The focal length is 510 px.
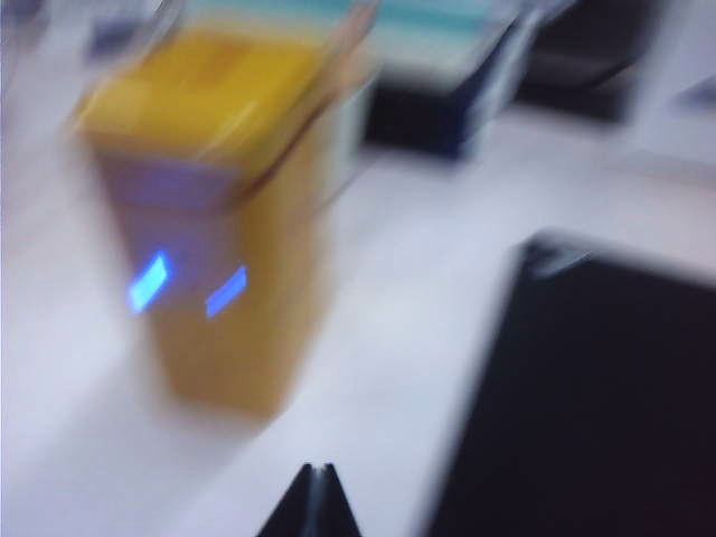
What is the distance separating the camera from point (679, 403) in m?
0.23

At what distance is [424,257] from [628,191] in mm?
175

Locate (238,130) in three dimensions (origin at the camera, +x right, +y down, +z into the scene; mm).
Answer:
(-34, -37, 137)

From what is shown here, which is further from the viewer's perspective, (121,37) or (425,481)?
(121,37)

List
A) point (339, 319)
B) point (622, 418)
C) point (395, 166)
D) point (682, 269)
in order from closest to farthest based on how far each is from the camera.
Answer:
point (622, 418)
point (339, 319)
point (682, 269)
point (395, 166)

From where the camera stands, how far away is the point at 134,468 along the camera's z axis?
205 millimetres

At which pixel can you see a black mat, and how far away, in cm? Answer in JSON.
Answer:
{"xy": [593, 404], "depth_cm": 23.1}

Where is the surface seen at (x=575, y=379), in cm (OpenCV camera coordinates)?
(9.9, 5.3, 24.0)

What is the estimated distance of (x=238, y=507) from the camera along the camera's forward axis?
0.20 m

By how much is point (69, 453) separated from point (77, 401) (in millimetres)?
25

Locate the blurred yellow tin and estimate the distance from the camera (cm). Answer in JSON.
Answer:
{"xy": [225, 224], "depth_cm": 15.4}

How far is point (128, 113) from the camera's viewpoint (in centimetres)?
13.8

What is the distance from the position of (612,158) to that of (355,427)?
0.32 metres

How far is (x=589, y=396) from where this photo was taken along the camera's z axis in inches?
9.20

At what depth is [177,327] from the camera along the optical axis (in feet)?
0.62

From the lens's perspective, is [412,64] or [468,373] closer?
[468,373]

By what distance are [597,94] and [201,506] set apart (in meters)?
0.48

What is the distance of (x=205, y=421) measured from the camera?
222 millimetres

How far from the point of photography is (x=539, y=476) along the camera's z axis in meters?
0.20
